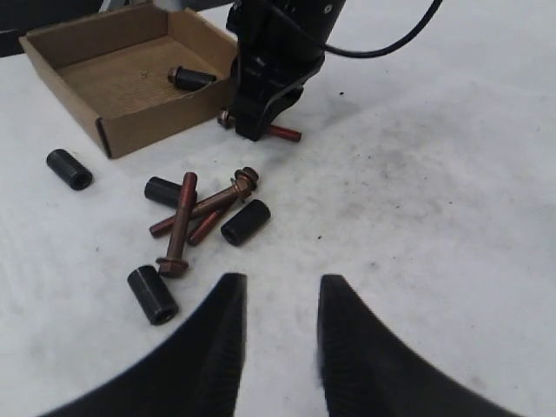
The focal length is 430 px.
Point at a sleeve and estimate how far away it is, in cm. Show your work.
Pixel: (245, 222)
Endpoints: (226, 240), (266, 206)
Size in pixels = √((266 − 226)² + (240 − 206)²) = 52 px
Physical size ≈ 3.6 cm
Distance from the camera = focal length × physical size ÷ size in pixels = 430 × 3.6 ÷ 52 = 29.8 cm
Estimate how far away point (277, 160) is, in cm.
35.1
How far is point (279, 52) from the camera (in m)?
0.30
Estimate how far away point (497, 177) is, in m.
0.35
